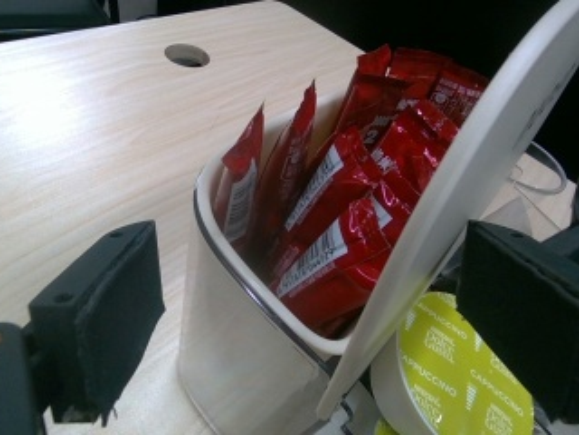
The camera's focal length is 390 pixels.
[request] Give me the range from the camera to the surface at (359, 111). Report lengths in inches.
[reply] Approximately 6.4 inches
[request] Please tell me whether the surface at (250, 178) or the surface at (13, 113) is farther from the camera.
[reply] The surface at (13, 113)
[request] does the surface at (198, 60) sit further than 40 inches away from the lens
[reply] No
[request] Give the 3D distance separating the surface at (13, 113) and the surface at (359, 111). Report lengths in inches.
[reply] Approximately 11.2 inches
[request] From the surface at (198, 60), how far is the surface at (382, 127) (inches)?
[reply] Approximately 12.8 inches
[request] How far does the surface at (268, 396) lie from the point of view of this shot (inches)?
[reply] Approximately 5.0 inches
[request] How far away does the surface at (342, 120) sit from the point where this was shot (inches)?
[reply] Approximately 6.6 inches
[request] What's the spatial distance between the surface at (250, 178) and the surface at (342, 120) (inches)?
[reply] Approximately 2.8 inches
